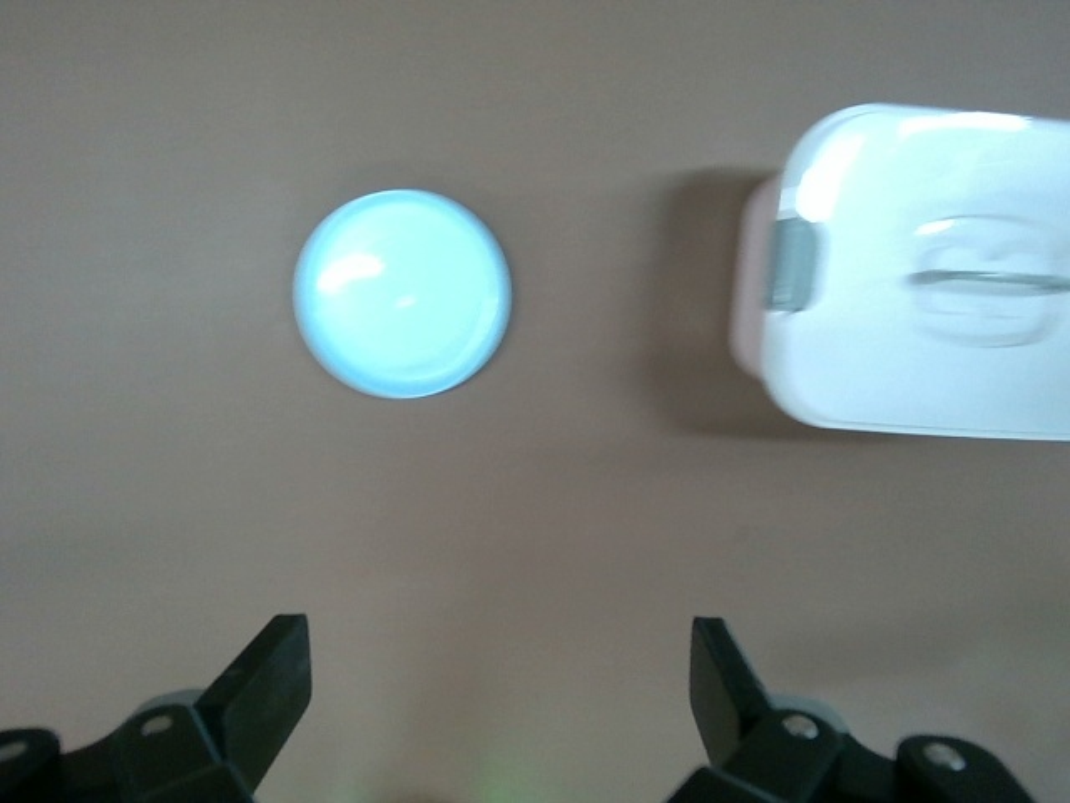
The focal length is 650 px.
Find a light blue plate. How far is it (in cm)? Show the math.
Location: (403, 293)
Edge pixels: (295, 293), (510, 293)
Apparent size = 510 − 295 = 215 px
Physical size ≈ 19.4 cm
Distance = focal length × physical size ÷ apparent size = 650 × 19.4 ÷ 215 = 58.7 cm
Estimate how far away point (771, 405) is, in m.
0.653
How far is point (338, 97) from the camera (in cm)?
56.9
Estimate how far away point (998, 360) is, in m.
0.502
